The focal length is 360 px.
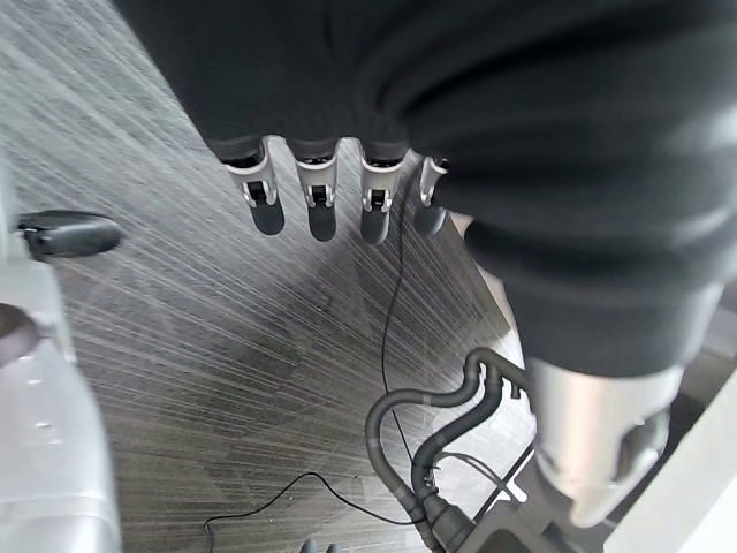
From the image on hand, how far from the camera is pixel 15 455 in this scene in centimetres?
25.2

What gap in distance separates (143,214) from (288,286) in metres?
0.298

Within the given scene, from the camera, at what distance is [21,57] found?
16.87 inches

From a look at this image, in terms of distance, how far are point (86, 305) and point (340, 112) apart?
707mm

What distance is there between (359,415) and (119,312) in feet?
2.513

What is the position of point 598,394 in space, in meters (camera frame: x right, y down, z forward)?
(0.041, 0.018, 0.067)

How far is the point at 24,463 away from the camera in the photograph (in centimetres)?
25.1

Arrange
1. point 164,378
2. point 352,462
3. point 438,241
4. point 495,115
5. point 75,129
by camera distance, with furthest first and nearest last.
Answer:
point 352,462
point 438,241
point 164,378
point 75,129
point 495,115

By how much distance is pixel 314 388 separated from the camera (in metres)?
1.000

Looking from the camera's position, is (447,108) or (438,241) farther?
(438,241)

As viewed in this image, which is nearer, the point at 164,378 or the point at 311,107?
the point at 311,107

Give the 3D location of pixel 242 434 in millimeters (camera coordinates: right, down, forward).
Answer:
(-347, 352, 928)

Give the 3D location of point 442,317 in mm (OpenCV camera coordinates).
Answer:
(216, 66, 1198)

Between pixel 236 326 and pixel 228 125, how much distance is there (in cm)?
74.1

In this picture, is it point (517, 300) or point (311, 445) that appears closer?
point (517, 300)

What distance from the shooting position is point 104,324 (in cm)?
62.5

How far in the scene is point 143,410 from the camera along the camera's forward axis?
29.11 inches

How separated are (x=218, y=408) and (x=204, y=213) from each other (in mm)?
461

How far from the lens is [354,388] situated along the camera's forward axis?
1100mm

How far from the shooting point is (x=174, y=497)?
0.895 metres

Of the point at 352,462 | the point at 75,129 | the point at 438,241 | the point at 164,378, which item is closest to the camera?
the point at 75,129

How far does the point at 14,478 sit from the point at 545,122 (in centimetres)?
36.3

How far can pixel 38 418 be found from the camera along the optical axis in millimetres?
276
